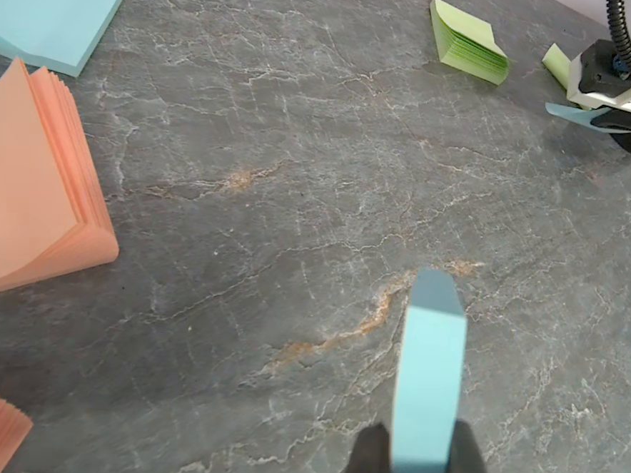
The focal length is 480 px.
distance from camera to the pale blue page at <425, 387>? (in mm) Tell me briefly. Along the camera's viewing axis, the pale blue page at <425, 387> is 82 mm out.
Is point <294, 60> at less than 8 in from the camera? No.
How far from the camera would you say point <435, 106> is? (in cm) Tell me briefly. From the lens, point <435, 106> is about 40.2 cm away.
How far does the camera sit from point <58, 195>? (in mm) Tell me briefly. The camera sees point <58, 195> at a depth of 220 mm.
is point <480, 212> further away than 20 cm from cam Yes.
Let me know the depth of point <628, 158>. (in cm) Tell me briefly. Along the camera's viewing axis, point <628, 158> is 51.6 cm out.
